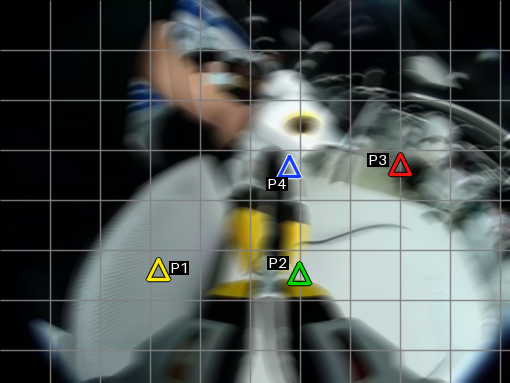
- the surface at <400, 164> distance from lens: 280 cm
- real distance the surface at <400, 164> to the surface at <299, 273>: 405 cm
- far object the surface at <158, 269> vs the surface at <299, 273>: the surface at <299, 273>
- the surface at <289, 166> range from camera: 17 cm
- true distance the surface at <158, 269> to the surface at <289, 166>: 22 cm
